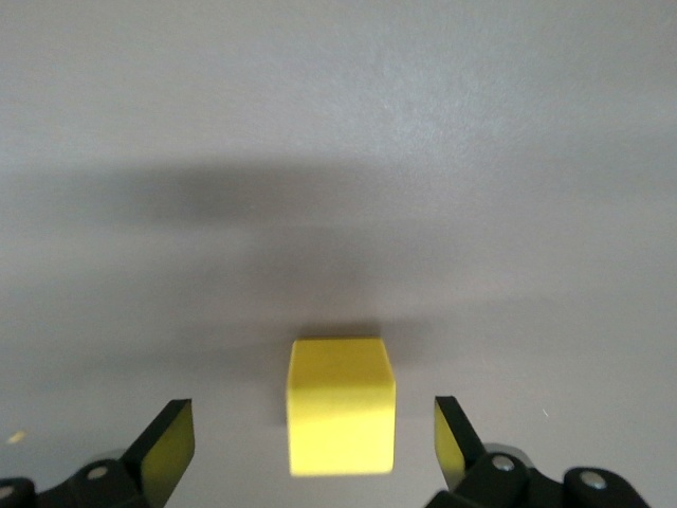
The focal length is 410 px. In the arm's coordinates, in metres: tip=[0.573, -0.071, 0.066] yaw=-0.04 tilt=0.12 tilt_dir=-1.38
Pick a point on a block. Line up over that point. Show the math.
Block: pixel (341, 402)
Going straight down, the gripper lands at: (315, 371)
Gap right in the image ~ 0.011 m
Gap up in the image ~ -0.010 m
Image right, in the arm's axes = (cos(yaw), sin(yaw)) = (cos(-0.04), sin(-0.04)) = (0.999, -0.040)
Image up, in the arm's axes = (-sin(yaw), cos(yaw)) = (0.040, 0.999)
Move = gap right * image right + gap up * image up = 0.011 * (0.999, -0.040) + (-0.010) * (0.040, 0.999) = (0.011, -0.010) m
Target = tip + move = (0.573, -0.071) + (0.011, -0.010) = (0.584, -0.081) m
Distance to move = sqrt(0.011**2 + (-0.010)**2) = 0.015 m
Lined up before moving (within 0.02 m)? 0.015 < 0.02, so yes
